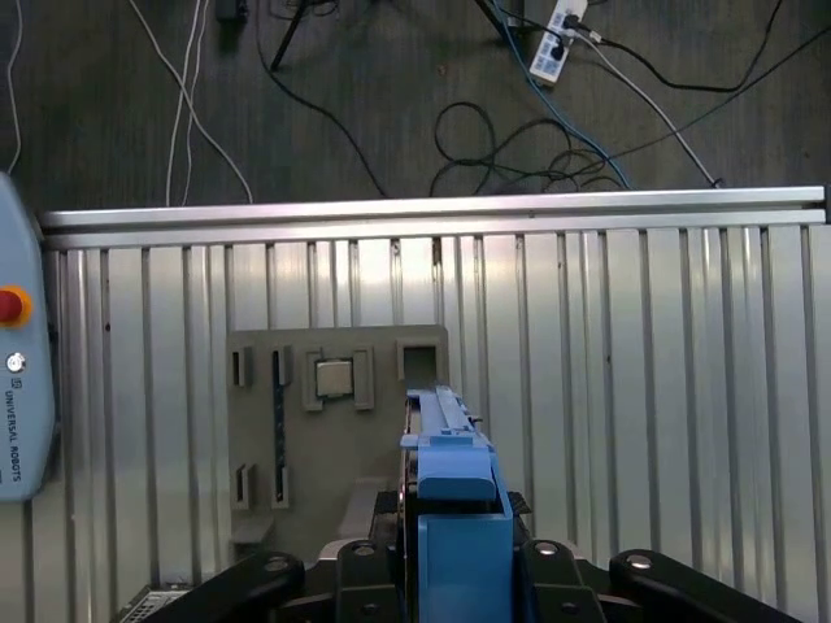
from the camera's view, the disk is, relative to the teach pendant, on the right.
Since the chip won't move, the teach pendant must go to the right in the image to meet it.
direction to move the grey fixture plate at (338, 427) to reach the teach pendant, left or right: left
